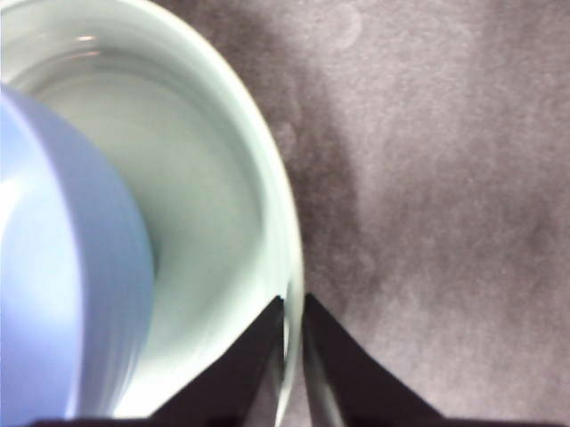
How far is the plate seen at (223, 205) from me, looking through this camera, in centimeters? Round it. 15 cm
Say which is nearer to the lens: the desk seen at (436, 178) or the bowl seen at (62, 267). the desk
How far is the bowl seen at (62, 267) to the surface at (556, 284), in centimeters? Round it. 18 cm
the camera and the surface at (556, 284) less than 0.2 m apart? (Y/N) Y
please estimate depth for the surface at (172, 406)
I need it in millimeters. 69 mm
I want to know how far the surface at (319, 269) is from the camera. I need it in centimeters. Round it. 14 cm
